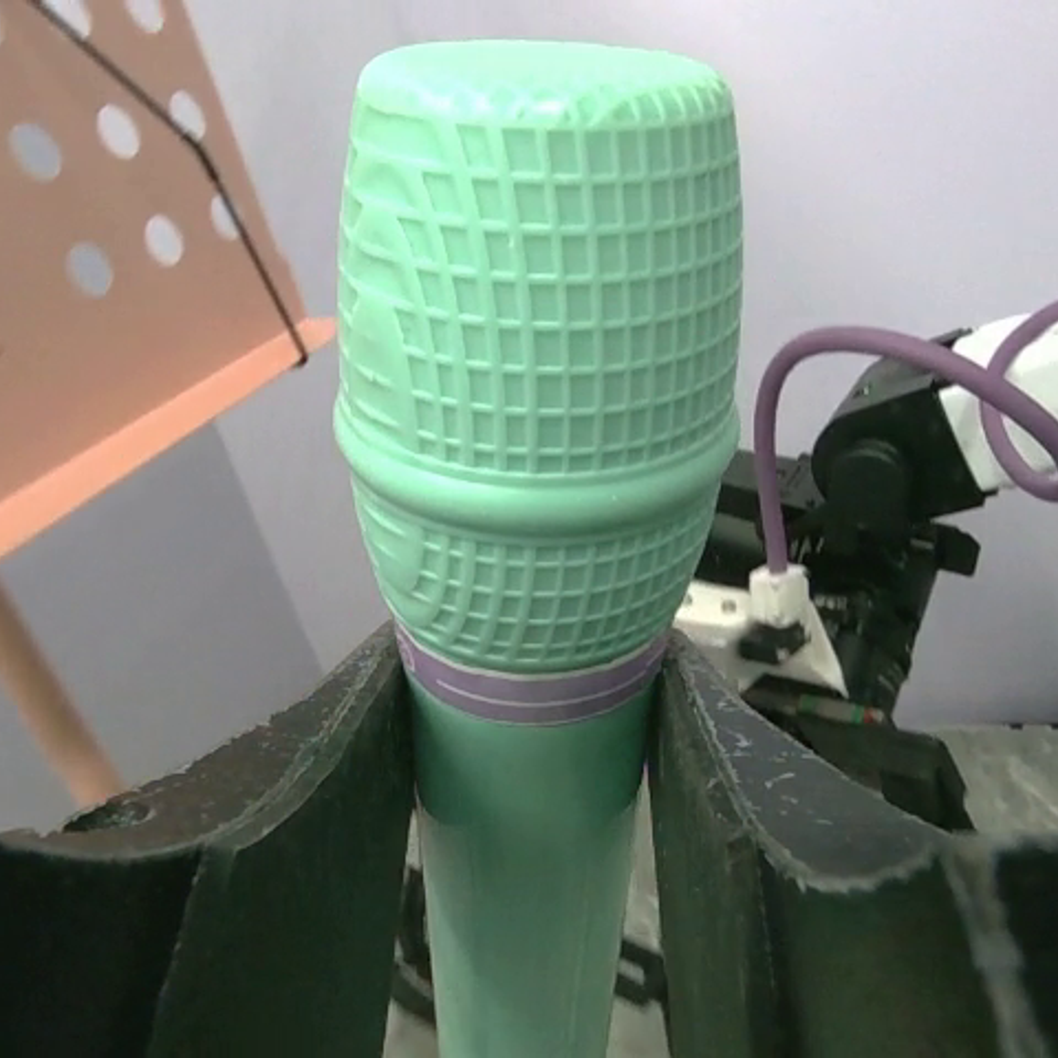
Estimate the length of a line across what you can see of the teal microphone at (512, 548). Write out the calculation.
Real size ≈ 3.7 cm
Endpoints: (366, 546), (699, 552)
Size in pixels = √((699 - 366)² + (552 - 546)²) = 333 px
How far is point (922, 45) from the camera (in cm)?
55.9
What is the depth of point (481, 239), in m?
0.081
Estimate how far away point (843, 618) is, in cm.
42.9
